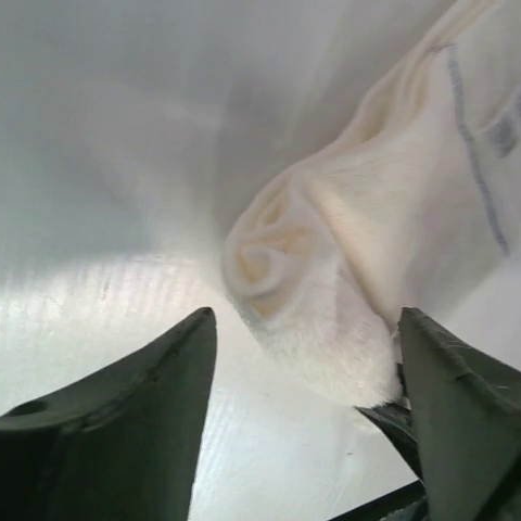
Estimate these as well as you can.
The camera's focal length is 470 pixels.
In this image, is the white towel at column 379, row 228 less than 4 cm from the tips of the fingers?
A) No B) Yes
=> A)
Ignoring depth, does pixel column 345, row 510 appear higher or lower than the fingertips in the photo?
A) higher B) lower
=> B)
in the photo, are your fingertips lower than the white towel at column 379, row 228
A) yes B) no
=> A)
